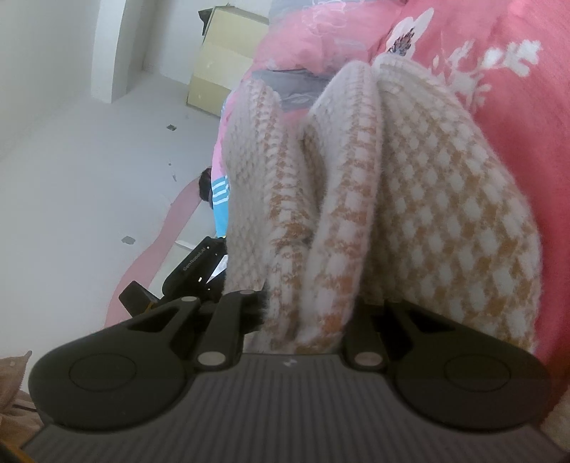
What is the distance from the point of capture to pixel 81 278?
117.5 cm

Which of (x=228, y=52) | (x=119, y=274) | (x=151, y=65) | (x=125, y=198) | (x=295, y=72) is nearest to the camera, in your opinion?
(x=295, y=72)

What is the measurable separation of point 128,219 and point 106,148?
82.8cm

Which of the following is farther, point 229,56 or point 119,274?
point 229,56

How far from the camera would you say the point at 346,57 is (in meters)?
0.509

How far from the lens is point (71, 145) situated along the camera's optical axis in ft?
5.428

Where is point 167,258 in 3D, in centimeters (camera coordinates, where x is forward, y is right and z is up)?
(143.1, -72.1, -20.2)

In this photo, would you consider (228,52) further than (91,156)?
Yes

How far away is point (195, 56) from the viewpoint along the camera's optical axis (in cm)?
249.2

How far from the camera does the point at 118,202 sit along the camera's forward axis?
159.5cm

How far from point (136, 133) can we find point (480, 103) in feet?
8.464

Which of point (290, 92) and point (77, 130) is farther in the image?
point (77, 130)

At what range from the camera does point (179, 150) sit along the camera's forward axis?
2127 mm

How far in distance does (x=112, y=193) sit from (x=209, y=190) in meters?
0.763

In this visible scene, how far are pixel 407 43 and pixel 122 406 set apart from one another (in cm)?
49.5

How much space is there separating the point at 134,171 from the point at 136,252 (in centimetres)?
75.1

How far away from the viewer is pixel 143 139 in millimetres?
2044

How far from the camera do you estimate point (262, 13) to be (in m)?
2.000

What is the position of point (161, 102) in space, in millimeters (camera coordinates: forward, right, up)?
(2444, -1422, 1324)

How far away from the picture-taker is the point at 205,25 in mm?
1885

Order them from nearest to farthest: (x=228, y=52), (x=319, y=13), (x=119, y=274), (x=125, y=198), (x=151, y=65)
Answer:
1. (x=319, y=13)
2. (x=119, y=274)
3. (x=125, y=198)
4. (x=228, y=52)
5. (x=151, y=65)

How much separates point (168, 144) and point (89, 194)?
2.833 ft

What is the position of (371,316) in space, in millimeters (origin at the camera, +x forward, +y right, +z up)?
(77, 25, -29)
